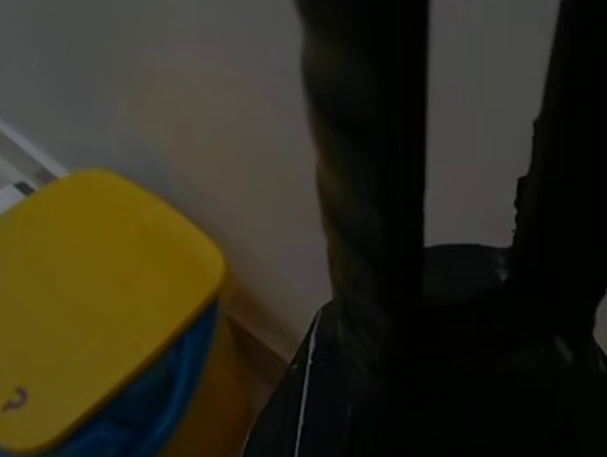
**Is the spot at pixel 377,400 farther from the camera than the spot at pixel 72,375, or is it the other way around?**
spot at pixel 72,375

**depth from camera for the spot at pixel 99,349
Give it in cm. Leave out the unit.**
55.0

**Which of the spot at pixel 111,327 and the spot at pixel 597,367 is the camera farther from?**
spot at pixel 111,327

